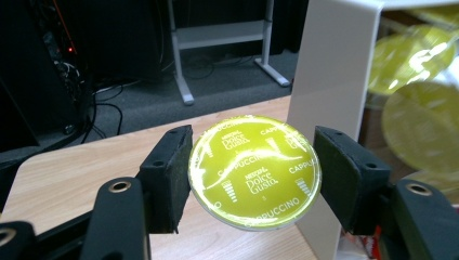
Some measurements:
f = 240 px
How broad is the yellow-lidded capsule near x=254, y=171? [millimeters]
49 mm.
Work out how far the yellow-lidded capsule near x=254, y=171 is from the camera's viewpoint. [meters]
0.088 m.
